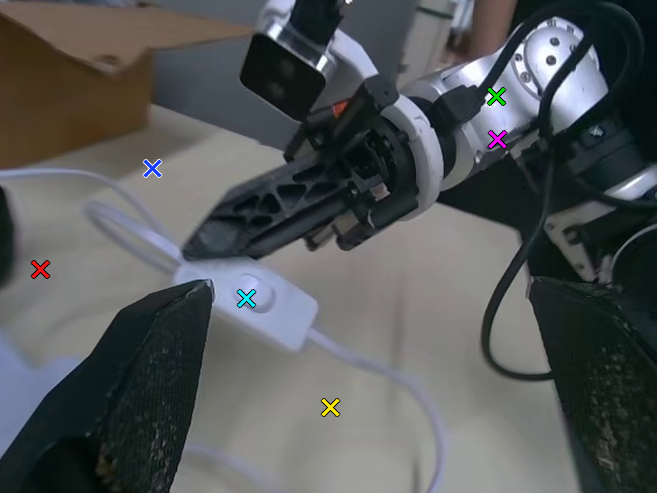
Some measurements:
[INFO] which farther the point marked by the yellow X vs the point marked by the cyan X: The point marked by the yellow X
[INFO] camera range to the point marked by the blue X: 471 millimetres
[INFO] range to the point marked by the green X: 238 millimetres
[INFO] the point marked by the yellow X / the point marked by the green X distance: 204 millimetres
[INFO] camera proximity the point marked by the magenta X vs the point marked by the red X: The point marked by the magenta X
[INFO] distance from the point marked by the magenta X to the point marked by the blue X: 358 millimetres
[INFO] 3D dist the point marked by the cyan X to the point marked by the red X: 226 millimetres
